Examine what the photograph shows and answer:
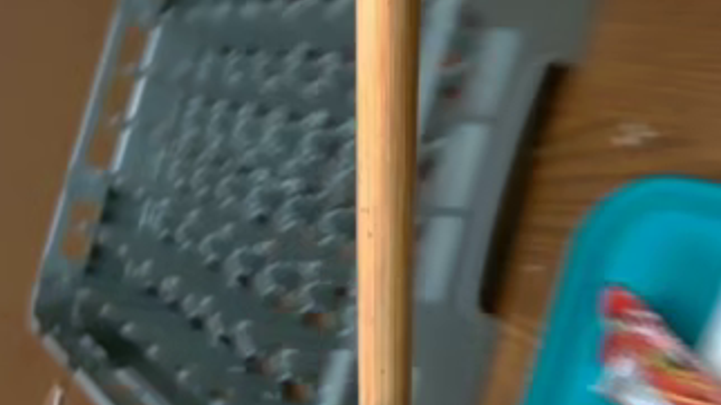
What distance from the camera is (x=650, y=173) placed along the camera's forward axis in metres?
0.38

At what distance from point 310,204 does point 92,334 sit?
0.984 ft

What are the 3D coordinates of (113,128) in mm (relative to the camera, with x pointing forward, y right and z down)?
(763, -256, -77)

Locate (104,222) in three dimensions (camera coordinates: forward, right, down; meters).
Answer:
(0.768, -0.267, 0.021)

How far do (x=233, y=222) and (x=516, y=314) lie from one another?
0.31 meters

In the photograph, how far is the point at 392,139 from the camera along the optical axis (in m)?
0.08

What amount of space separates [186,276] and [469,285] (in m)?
0.36

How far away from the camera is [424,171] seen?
15.20 inches

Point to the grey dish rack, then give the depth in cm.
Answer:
(281, 148), 61.5 cm

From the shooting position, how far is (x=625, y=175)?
15.16 inches

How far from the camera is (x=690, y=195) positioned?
340 mm

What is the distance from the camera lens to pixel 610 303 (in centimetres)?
32.1

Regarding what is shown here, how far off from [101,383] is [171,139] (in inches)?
11.00

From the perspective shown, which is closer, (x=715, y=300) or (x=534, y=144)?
(x=715, y=300)

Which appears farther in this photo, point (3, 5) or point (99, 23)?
point (99, 23)

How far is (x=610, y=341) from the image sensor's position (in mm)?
347

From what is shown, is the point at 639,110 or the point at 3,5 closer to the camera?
the point at 639,110

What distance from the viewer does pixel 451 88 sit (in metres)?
0.38

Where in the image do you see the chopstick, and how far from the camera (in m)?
[386, 128], 0.082 m
